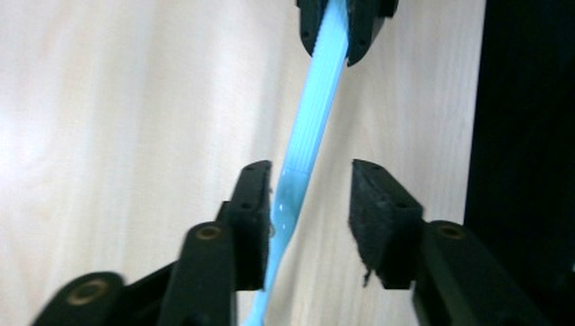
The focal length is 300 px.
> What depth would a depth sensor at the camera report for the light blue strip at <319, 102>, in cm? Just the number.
10.3
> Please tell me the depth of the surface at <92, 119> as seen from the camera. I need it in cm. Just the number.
18.2
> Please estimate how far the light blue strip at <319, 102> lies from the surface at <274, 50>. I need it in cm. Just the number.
8.5
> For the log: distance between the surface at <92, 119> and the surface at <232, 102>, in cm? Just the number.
8.9
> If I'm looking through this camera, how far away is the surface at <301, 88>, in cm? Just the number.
17.1
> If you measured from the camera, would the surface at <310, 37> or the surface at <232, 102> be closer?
surface at <310, 37>
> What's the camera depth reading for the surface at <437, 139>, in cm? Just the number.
16.3
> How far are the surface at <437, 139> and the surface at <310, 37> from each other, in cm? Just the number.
9.3
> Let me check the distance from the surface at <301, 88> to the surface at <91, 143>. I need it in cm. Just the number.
13.4
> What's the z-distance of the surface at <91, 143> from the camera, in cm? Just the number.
18.2
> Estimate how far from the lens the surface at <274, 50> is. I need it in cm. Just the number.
17.3
